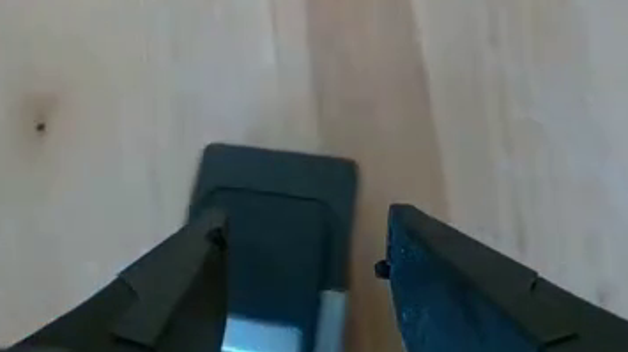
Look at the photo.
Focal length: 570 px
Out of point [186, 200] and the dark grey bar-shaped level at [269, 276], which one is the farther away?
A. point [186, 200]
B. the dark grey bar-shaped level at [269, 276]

A

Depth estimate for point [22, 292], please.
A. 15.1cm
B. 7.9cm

A

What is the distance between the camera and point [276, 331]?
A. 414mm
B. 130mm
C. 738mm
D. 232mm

B

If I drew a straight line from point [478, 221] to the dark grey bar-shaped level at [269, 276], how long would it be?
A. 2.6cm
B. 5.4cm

B

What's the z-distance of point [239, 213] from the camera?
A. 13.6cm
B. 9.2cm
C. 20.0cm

A

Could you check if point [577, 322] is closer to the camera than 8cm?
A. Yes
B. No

A

